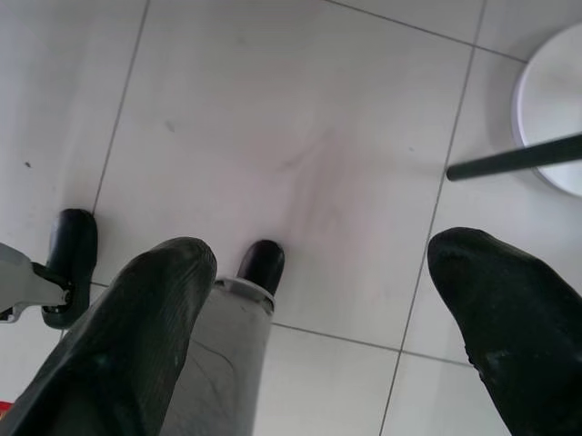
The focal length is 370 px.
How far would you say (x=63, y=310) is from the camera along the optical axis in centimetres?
60.0

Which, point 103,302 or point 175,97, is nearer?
point 103,302

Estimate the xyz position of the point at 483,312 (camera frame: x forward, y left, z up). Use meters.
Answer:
(0.078, -0.041, -0.021)

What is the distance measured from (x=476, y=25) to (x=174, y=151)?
0.600m

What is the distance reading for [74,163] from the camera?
0.632m

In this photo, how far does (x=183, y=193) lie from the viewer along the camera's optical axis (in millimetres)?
637

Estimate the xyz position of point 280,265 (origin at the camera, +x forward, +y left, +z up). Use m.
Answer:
(0.624, 0.018, -0.088)

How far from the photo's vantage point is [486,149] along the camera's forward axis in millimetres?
675

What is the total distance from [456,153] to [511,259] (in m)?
0.662

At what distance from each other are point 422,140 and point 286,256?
1.055 ft

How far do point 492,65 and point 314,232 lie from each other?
45.6 cm

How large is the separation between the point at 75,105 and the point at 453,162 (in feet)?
2.209

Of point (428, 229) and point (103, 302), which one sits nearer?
point (103, 302)

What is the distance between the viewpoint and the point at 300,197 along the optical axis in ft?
2.130

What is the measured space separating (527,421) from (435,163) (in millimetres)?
652

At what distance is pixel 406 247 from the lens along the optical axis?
0.658 m

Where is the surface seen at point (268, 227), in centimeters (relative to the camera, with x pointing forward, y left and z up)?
(64.2, 3.9, -2.5)

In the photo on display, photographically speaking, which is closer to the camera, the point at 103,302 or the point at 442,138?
the point at 103,302

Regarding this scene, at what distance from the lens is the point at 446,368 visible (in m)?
0.661

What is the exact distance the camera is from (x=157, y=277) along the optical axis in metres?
0.072

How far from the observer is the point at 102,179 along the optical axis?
2.080 ft
